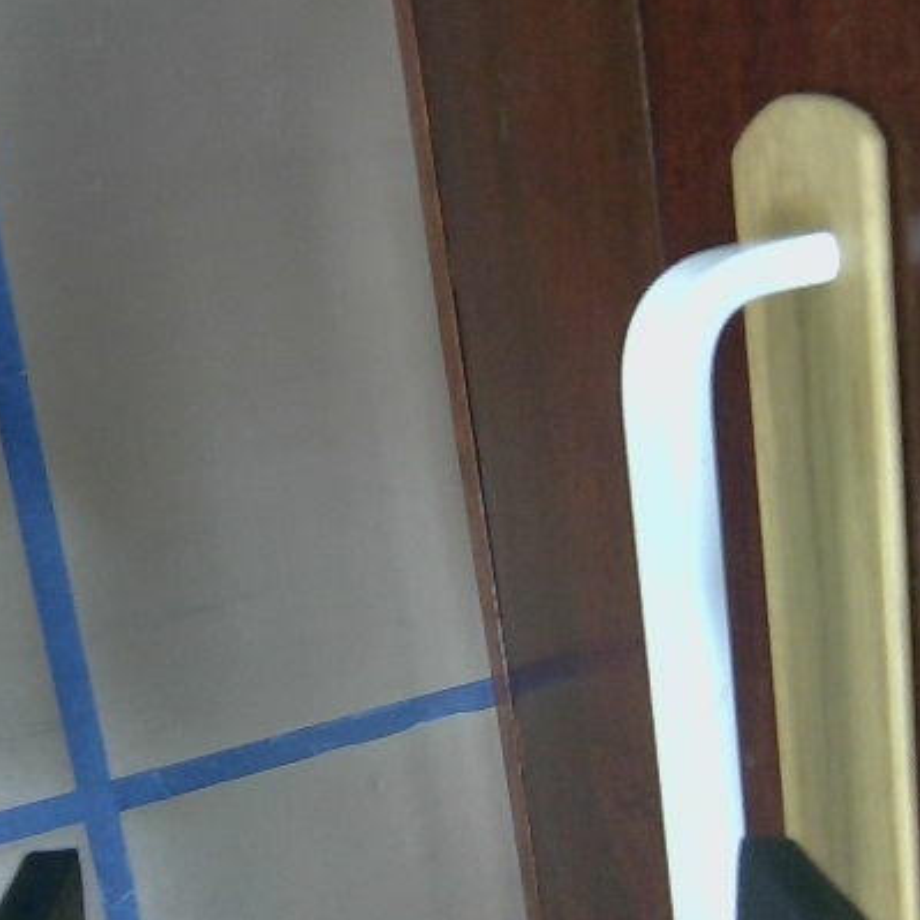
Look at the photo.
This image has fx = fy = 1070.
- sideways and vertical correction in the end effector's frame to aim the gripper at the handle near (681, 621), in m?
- Go 0.044 m to the right and 0.035 m up.
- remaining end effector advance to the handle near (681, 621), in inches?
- That'd be 0.4 in.
